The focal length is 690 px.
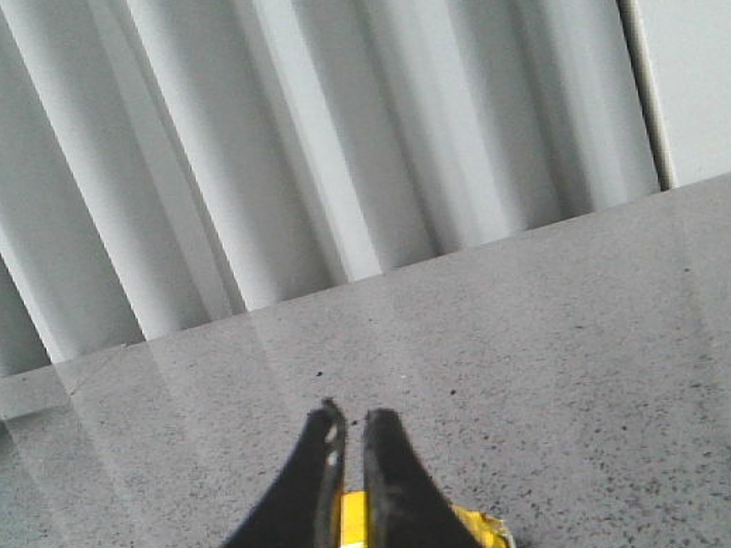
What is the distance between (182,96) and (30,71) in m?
0.155

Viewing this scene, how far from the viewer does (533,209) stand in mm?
655

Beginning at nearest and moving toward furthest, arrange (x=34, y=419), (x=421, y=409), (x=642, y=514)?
1. (x=642, y=514)
2. (x=421, y=409)
3. (x=34, y=419)

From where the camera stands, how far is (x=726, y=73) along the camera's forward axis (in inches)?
22.96

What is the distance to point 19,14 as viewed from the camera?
2.096 ft

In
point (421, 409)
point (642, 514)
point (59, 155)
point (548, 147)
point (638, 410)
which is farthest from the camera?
point (59, 155)

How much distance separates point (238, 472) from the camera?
1.266 feet

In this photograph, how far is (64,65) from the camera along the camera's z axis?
65.3cm

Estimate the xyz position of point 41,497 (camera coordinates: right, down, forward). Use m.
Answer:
(-0.206, 0.143, 0.440)

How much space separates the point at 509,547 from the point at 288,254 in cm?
48.5

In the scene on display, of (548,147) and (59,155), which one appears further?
(59,155)

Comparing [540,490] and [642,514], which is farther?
[540,490]

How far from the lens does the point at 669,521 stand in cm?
24.7

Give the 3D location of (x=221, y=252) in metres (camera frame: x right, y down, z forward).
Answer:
(-0.148, -0.022, 0.706)

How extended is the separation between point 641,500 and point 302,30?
489 millimetres

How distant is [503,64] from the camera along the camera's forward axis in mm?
623

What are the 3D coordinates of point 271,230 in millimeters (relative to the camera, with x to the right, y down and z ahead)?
(-94, -44, 684)

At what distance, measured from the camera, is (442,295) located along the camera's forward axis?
0.557 metres

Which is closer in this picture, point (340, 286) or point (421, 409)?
point (421, 409)

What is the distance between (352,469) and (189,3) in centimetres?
62.0

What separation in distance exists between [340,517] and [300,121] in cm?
57.9

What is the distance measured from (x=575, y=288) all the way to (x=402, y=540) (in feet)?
1.400

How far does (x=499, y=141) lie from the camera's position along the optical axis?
0.632 m
